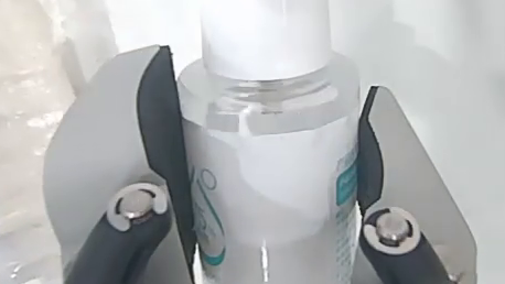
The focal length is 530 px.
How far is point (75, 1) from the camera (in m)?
0.178
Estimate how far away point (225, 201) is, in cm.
11.0
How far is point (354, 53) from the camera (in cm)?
16.5
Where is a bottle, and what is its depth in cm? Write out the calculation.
Position in the image: (270, 107)
Edges: (185, 134), (357, 115)
Apparent size = sqrt((357 - 185)**2 + (134 - 115)**2) = 173 px
Actual size ~ 3.5 cm
Depth = focal length * actual size / apparent size = 530 * 3.5 / 173 = 10.7 cm
